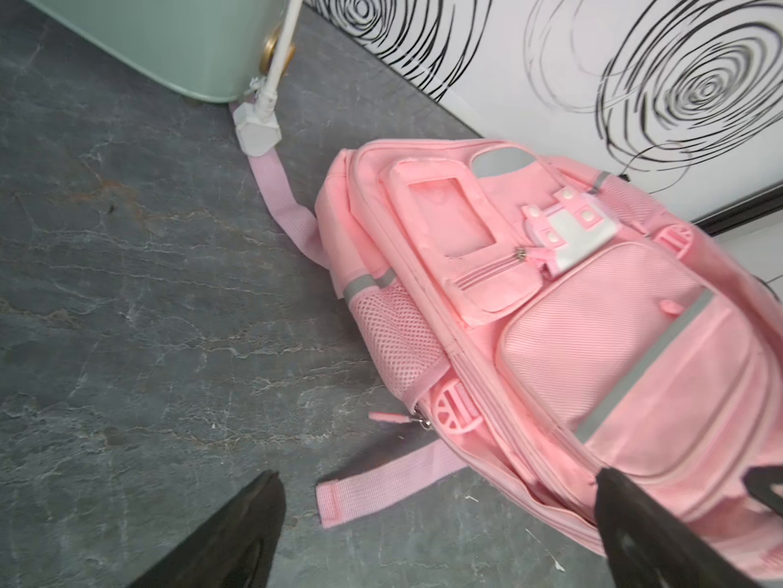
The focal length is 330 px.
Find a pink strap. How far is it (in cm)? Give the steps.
Location: (354, 497)
Edge pixels: (383, 465), (397, 502)
Apparent size = √((397 - 383)² + (502 - 465)²) = 40 px
Physical size ≈ 2.9 cm
Distance = focal length · physical size / apparent size = 330 · 2.9 / 40 = 23.9 cm
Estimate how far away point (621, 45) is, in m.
0.437
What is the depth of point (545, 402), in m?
0.211
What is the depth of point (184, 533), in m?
0.183
